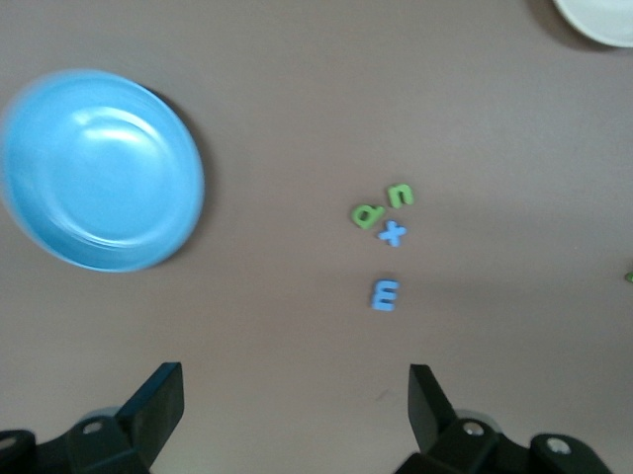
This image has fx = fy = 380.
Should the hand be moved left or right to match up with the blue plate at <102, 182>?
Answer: left
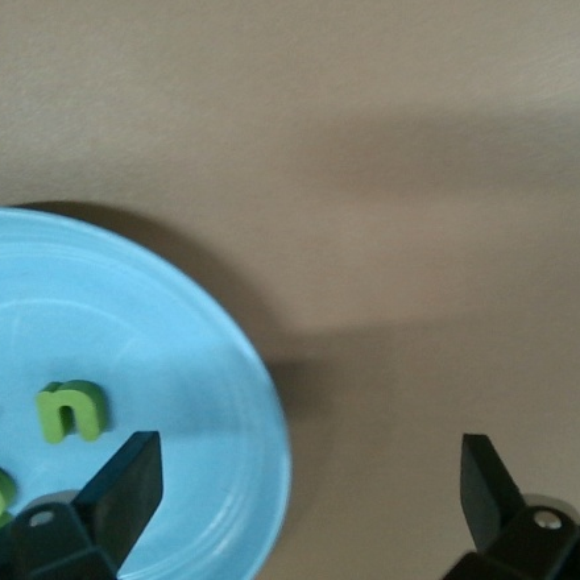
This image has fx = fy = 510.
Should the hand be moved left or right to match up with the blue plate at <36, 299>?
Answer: left
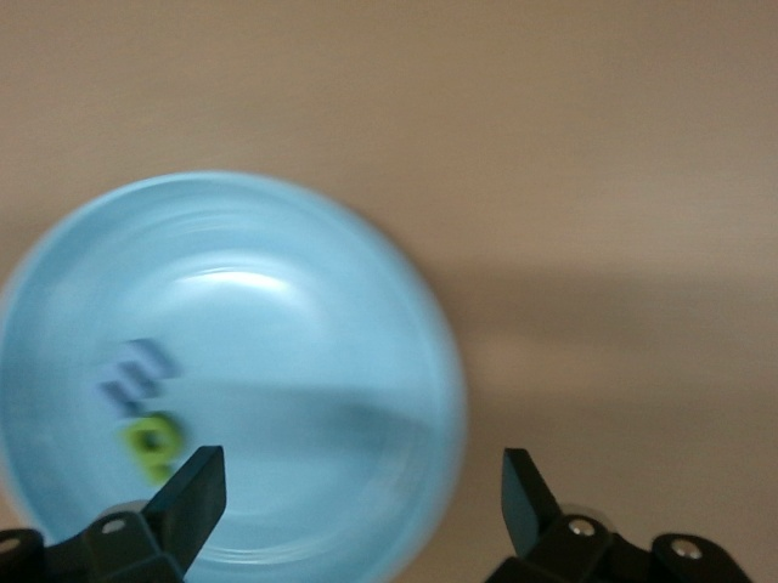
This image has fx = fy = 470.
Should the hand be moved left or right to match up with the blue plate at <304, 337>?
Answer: left
